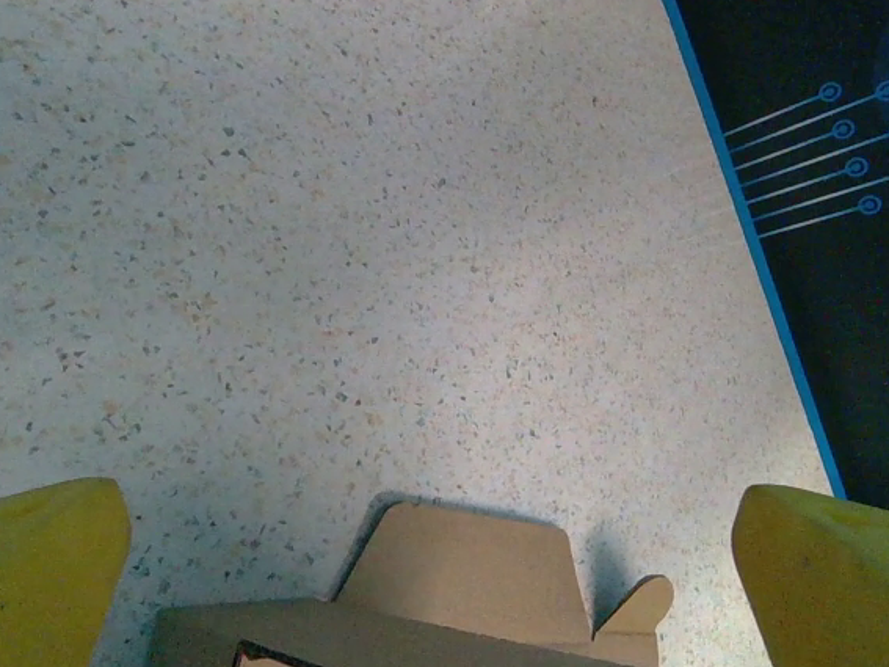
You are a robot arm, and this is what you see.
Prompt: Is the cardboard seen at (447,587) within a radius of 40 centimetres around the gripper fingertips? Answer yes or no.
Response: yes

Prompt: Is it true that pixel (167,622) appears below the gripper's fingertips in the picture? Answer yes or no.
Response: yes

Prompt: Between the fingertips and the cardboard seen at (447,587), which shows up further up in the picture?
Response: the fingertips

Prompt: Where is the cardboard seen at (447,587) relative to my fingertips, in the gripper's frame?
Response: right by 0.8 centimetres, down by 13.9 centimetres and forward by 9.3 centimetres

